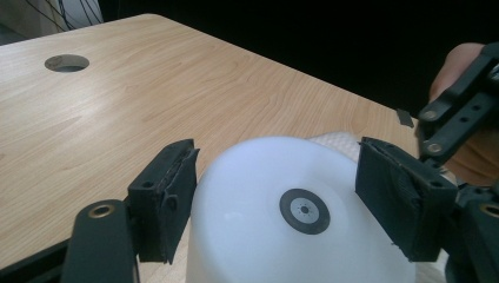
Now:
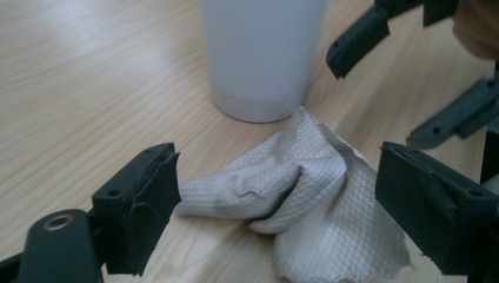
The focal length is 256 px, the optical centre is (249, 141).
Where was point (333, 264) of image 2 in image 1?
out of view
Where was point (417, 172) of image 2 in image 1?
on the gripper
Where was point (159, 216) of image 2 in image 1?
on the gripper
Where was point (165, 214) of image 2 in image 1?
on the gripper
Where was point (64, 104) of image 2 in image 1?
out of view
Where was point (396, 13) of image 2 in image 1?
moved
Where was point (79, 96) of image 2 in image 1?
out of view
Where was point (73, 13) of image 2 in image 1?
out of view
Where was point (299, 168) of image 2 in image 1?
out of view
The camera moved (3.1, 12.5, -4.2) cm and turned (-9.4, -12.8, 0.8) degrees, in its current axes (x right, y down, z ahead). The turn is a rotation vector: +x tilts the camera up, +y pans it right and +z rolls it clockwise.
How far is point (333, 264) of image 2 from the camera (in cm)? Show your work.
Same point in image 1: out of view, so can't triangulate
Depth: about 11.0 cm
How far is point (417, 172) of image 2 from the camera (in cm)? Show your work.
Same point in image 1: it moves with the camera, so can't triangulate
Depth: about 7.2 cm
